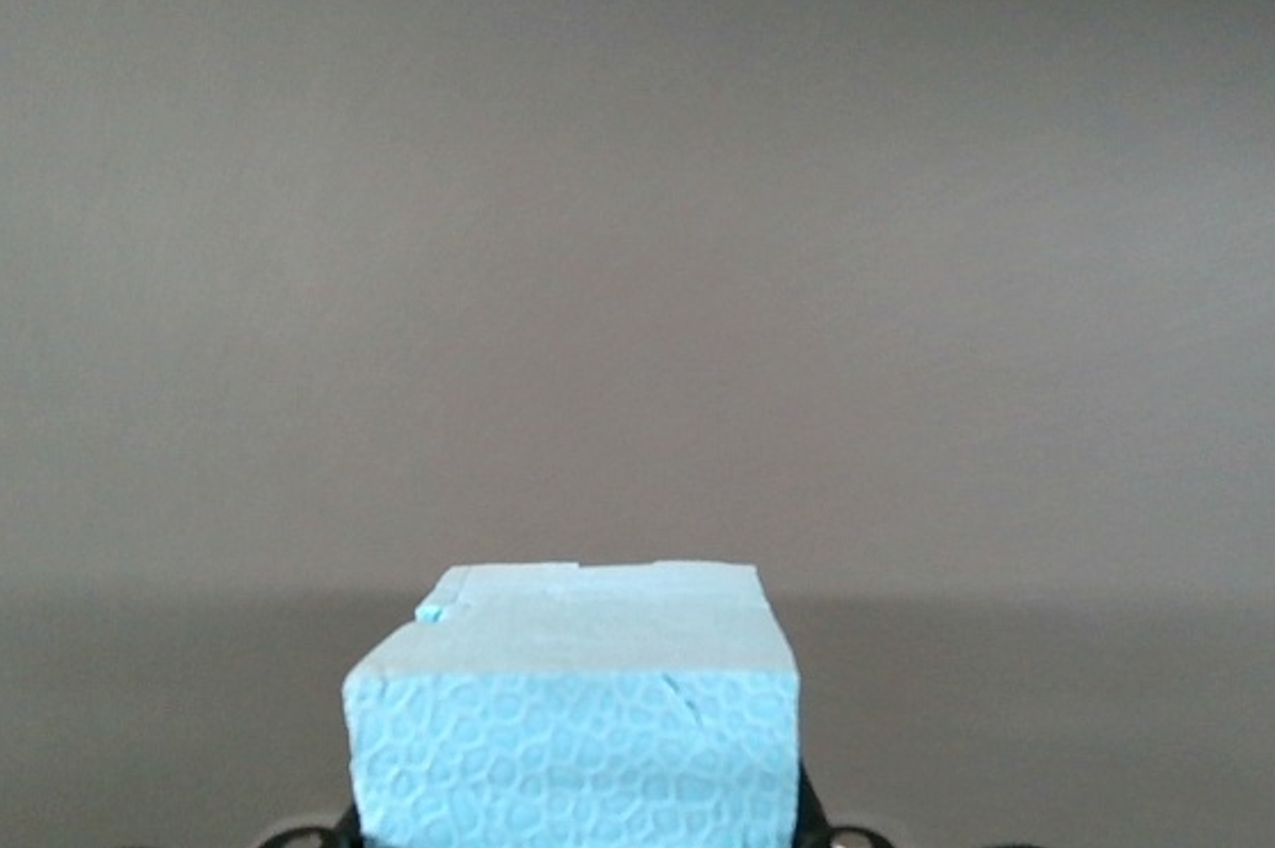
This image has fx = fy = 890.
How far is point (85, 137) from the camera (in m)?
0.285
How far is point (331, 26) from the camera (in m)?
0.283
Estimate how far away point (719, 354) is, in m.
0.291
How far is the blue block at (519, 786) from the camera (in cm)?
11.3
